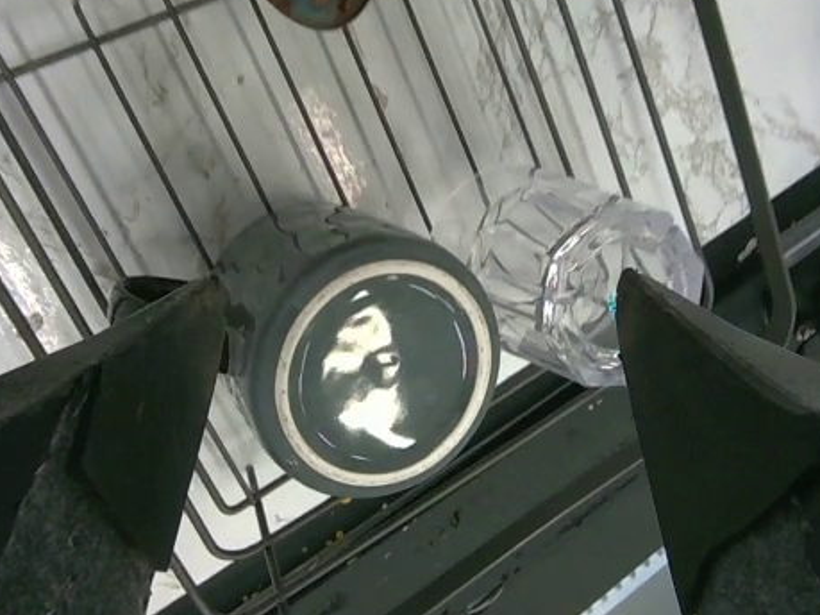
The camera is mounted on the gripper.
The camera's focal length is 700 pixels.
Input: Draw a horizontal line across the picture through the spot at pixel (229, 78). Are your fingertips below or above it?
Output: Below
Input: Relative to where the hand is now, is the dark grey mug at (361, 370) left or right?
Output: left
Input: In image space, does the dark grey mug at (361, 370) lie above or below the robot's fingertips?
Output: Below
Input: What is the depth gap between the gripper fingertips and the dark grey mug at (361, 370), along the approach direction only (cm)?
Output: 1.4
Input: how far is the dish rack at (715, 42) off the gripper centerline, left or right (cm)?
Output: 10.5 to the right
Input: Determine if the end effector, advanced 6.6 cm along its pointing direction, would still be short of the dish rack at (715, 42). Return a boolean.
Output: True
